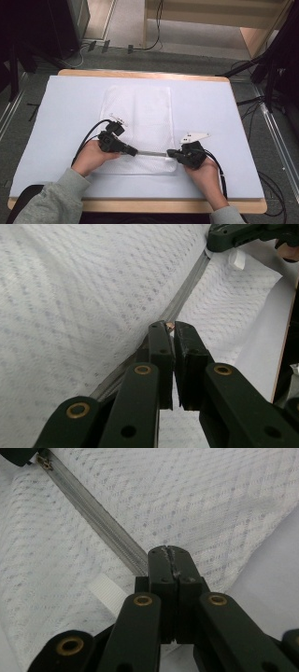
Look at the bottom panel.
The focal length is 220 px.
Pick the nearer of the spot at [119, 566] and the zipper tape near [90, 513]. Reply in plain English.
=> It looks like the spot at [119, 566] is nearer.
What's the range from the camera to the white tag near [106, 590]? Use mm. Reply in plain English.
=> Roughly 101 millimetres.
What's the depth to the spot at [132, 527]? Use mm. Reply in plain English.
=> About 119 millimetres.
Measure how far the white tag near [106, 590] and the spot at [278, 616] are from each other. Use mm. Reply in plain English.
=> The distance is about 79 millimetres.
